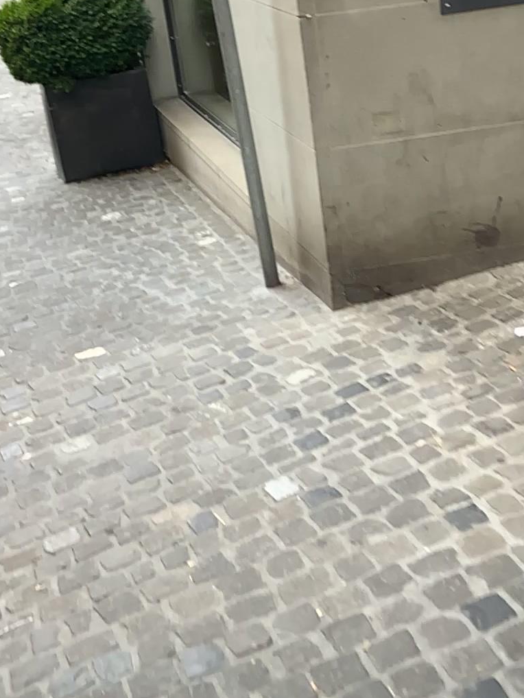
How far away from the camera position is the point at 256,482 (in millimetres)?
2986

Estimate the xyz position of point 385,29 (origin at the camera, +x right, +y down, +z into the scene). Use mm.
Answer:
(408, -1062, 3569)

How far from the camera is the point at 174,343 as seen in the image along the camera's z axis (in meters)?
3.97

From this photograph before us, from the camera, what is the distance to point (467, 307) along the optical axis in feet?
12.2

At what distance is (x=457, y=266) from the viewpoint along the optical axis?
3.96 m

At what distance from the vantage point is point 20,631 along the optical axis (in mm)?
2579

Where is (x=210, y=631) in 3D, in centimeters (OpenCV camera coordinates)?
(-11, 60, 244)

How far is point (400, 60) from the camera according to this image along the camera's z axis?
3613 mm

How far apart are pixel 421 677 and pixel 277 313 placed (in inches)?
80.1

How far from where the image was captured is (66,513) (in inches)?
120

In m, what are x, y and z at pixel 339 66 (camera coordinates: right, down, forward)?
(0.26, -0.95, 3.62)

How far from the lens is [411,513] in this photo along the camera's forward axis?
106 inches

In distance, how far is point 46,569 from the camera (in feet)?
9.20
